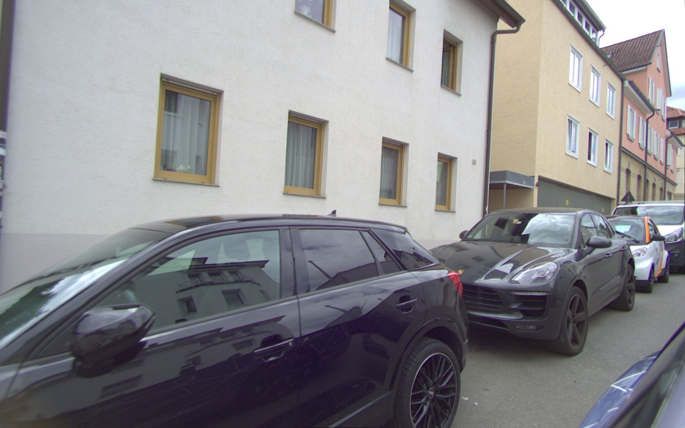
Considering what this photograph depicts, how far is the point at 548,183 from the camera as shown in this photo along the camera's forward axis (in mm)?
13581

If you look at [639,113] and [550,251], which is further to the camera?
[639,113]

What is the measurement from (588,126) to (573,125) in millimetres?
1567

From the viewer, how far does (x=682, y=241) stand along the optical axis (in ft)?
30.3

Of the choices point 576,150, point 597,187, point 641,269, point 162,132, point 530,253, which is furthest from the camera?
point 597,187

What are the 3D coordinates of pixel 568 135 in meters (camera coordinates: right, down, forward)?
(9.17, -2.84, 14.08)

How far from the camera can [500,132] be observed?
13490 millimetres

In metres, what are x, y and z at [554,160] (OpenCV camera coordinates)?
(8.16, -1.80, 13.32)

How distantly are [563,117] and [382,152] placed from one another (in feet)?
33.3

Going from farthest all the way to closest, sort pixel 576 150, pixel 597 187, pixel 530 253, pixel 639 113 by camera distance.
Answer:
pixel 639 113 > pixel 597 187 > pixel 576 150 > pixel 530 253

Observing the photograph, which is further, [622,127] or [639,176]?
[639,176]

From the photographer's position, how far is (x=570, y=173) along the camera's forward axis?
14.4 meters

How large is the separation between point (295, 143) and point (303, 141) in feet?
0.61

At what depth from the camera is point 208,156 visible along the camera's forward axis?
513 cm

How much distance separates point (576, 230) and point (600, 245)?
12.8 inches

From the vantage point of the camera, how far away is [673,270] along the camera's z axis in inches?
383

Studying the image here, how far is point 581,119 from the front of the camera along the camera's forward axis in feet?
48.9

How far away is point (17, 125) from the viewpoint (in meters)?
3.76

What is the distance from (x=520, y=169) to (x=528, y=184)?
3.33 ft

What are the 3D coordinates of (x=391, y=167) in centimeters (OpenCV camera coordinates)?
(119, -92, 791)

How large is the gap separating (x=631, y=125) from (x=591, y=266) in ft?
69.8

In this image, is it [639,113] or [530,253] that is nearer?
[530,253]

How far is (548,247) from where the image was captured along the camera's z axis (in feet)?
14.0
